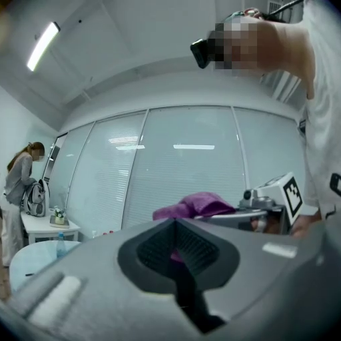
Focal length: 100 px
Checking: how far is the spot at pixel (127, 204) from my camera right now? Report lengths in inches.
about 36.4 in
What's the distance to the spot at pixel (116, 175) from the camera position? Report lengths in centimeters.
about 105.3 cm
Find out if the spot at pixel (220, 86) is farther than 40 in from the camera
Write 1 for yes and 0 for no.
1
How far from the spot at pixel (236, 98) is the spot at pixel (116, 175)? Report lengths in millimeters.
about 1886 mm
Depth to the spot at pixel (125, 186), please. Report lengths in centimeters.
about 98.6 cm
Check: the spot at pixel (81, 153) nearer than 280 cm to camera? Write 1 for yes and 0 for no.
1
